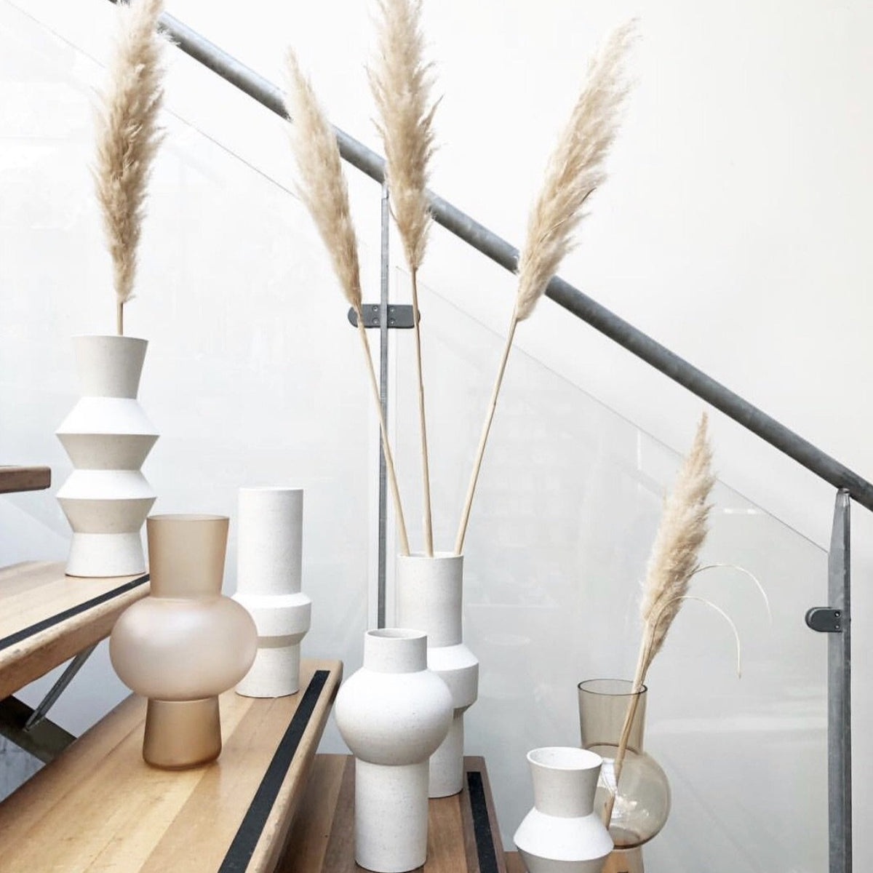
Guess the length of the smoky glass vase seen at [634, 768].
~0.22m

